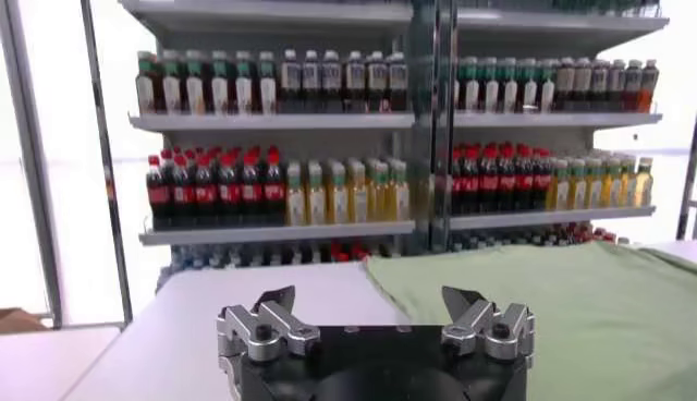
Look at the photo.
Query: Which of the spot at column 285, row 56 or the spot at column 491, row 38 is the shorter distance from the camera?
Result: The spot at column 285, row 56
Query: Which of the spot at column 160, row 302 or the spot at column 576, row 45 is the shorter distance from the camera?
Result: The spot at column 160, row 302
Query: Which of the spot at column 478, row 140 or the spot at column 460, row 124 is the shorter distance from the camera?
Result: The spot at column 460, row 124
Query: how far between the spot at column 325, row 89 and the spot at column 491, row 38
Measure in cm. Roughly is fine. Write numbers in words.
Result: Seventy-five centimetres
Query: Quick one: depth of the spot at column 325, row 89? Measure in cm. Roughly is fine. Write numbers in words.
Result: One hundred eighteen centimetres
